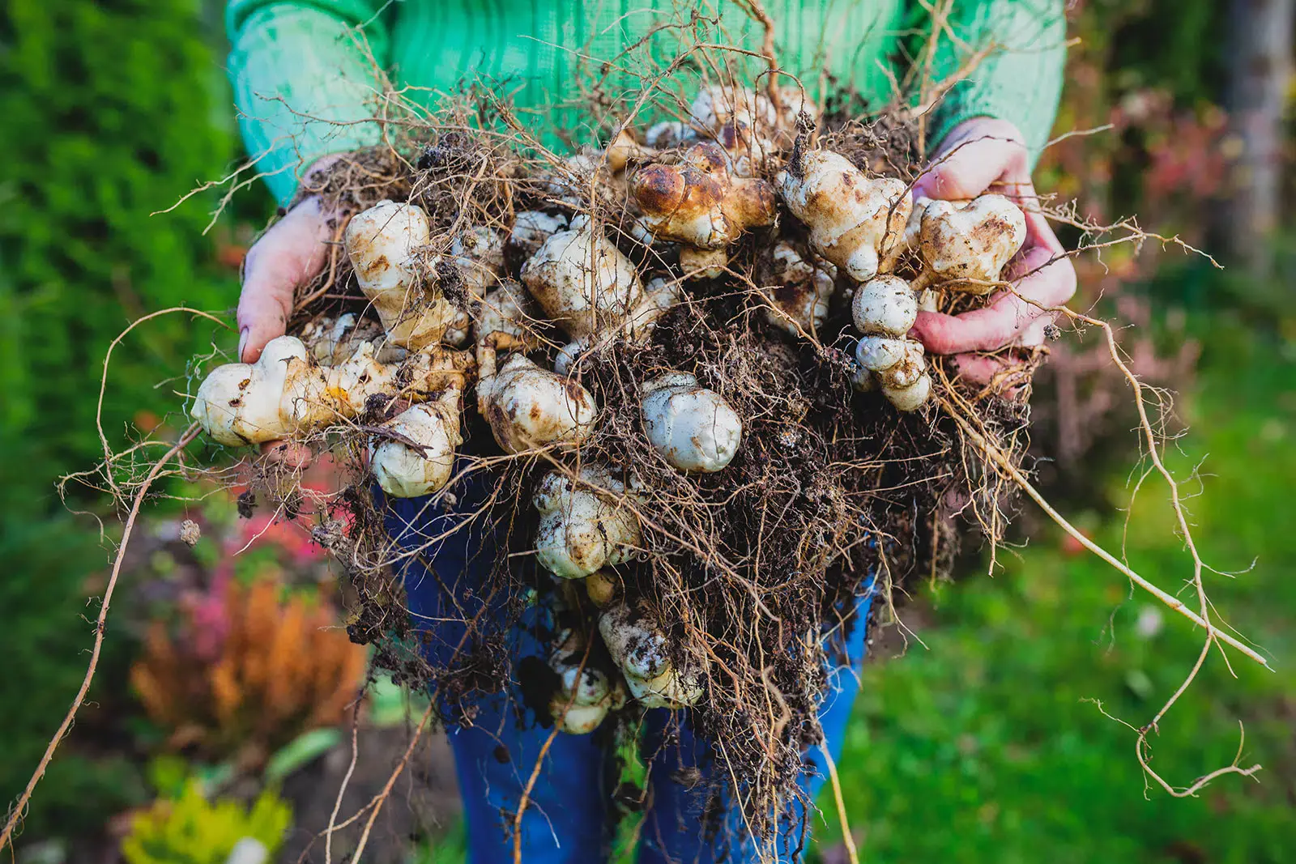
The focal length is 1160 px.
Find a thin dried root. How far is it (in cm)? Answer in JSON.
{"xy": [1088, 542], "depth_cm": 55.0}
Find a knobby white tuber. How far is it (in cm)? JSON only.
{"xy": [315, 390], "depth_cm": 54.4}
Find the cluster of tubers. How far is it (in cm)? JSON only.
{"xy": [594, 313], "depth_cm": 53.5}
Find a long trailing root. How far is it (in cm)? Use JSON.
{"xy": [1124, 566], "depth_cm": 55.7}
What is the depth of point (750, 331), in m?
0.557
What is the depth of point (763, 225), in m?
0.554
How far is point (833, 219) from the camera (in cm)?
52.8
